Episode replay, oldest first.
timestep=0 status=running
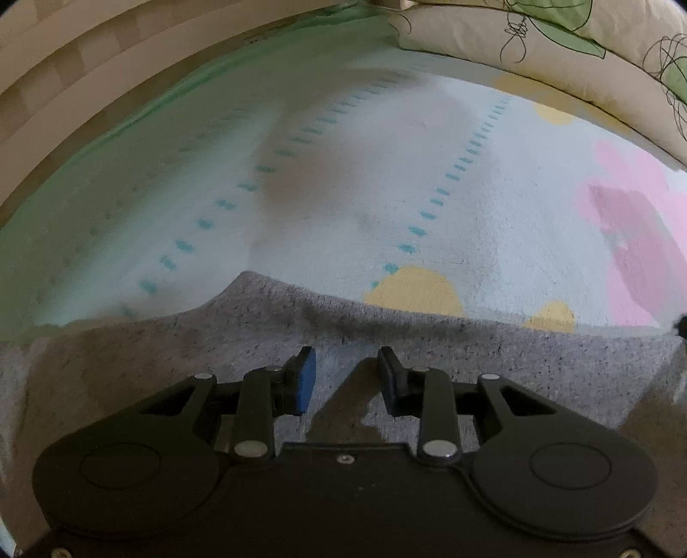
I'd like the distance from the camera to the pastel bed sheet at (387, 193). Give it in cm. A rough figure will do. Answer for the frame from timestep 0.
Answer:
25
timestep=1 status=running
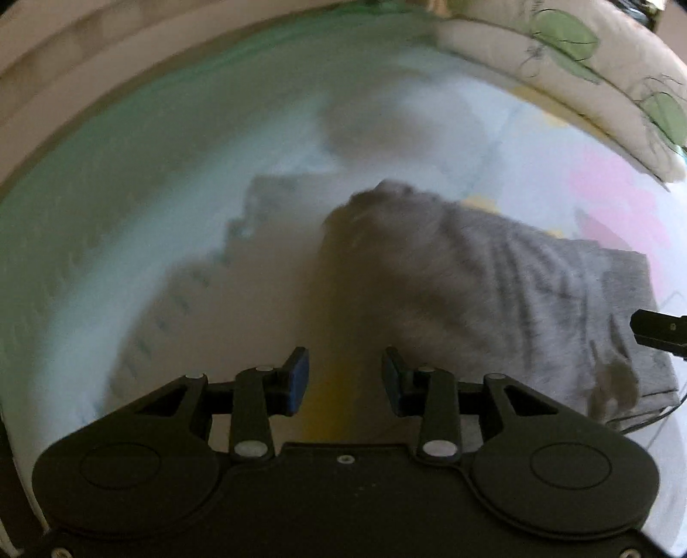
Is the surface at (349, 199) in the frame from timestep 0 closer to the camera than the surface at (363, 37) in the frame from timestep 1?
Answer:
yes
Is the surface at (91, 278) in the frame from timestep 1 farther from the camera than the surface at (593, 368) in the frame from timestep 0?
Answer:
yes
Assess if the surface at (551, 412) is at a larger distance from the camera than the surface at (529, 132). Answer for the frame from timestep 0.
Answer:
no
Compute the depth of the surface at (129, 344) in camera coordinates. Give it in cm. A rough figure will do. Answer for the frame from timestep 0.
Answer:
16
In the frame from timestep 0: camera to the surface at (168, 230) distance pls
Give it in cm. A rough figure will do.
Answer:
25
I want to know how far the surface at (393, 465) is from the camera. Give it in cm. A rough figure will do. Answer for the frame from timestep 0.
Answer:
6
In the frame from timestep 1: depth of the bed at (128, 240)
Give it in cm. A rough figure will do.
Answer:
27
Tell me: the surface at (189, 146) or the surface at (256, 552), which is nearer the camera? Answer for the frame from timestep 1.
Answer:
surface at (256, 552)
